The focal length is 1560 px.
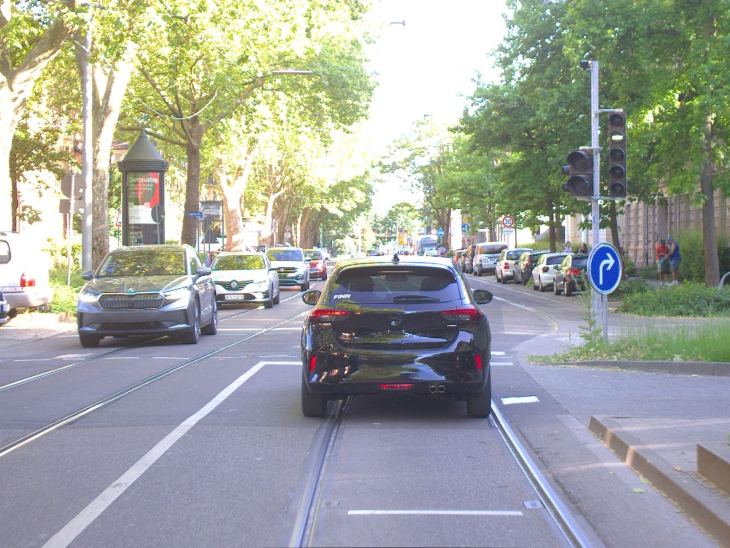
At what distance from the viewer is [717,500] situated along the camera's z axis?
852 cm

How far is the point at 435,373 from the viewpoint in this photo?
42.9 feet

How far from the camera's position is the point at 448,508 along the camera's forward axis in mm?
9301

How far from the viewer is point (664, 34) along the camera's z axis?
3627cm

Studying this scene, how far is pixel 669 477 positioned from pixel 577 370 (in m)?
9.72

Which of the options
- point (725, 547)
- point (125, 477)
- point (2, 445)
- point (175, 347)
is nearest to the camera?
point (725, 547)

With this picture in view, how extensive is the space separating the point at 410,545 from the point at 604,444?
3.99m

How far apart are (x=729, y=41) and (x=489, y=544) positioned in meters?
28.6

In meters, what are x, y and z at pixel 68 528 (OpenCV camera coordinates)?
(-1.60, 1.37, 8.48)

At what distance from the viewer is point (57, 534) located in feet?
27.1

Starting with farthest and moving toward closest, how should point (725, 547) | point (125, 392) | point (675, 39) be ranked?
1. point (675, 39)
2. point (125, 392)
3. point (725, 547)

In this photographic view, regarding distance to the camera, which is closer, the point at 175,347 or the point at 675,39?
the point at 175,347

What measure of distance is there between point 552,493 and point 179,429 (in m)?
4.20

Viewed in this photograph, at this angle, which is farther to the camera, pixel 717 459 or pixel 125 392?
pixel 125 392

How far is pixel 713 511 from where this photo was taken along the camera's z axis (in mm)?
8185

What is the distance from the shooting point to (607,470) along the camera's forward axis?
10.4m

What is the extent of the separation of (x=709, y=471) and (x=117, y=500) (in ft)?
11.9

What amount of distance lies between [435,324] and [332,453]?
2.00 m

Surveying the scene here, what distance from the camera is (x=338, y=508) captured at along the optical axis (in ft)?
30.2

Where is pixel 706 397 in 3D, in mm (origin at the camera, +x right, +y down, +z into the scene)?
(3305, 1186, 15078)

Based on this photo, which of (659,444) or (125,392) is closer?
(659,444)

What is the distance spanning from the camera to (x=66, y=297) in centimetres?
3391

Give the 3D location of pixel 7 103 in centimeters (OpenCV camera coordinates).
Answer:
(-793, -376, 3479)
